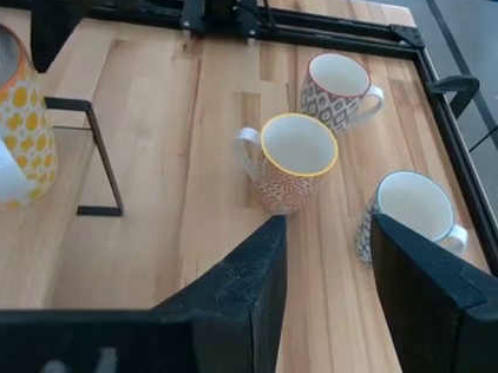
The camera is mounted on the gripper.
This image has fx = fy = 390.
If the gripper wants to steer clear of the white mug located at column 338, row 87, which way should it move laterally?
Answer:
left
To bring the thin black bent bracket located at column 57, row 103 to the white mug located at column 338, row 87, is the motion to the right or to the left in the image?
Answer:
right
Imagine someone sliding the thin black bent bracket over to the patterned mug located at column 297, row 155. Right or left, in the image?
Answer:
right
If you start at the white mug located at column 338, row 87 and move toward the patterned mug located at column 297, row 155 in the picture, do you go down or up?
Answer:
down
